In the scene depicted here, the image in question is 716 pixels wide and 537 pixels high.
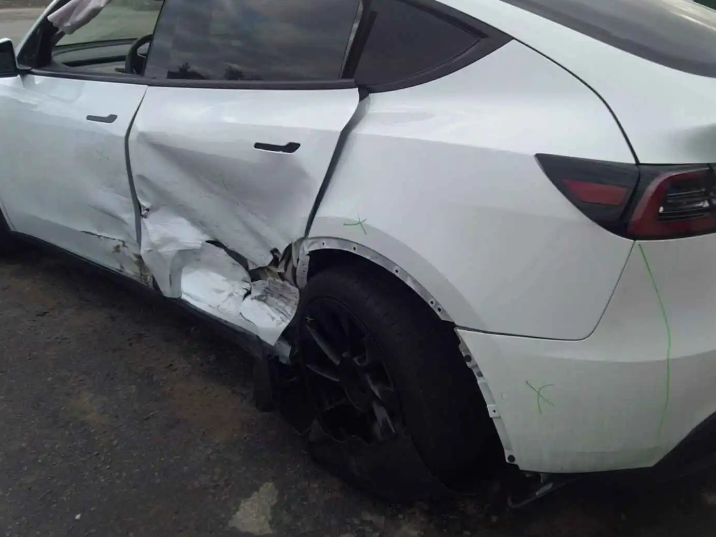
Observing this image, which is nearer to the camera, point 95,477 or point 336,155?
point 336,155

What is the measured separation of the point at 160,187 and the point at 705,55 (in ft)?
6.30

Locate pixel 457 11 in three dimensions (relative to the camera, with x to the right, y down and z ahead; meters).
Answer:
(0.28, -0.72, 2.07)

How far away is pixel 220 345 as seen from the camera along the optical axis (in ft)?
11.3

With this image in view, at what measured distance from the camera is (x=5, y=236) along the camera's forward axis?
418 cm

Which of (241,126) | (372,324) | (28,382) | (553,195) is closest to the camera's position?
(553,195)

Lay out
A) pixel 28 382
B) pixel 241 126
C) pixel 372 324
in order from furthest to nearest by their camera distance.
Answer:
pixel 28 382 → pixel 241 126 → pixel 372 324

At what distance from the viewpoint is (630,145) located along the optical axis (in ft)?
5.49

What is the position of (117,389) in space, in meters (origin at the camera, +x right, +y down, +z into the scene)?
(-0.98, 0.49, 3.12)

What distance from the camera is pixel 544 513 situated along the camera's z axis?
2378mm

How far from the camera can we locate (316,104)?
2.29 metres

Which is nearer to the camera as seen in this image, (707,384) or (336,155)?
(707,384)

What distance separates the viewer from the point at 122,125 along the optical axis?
2934 millimetres

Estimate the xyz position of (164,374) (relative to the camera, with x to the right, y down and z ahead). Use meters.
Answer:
(-0.82, 0.45, 3.22)

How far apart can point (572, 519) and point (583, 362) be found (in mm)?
825

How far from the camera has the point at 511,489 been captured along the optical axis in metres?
2.35

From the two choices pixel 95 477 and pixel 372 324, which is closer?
pixel 372 324

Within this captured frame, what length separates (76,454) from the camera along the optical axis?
8.91 feet

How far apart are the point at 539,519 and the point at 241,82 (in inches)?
68.7

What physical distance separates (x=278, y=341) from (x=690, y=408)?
4.41ft

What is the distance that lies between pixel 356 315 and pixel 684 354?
874 mm

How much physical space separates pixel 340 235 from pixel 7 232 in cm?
270

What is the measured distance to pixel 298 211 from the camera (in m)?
2.32
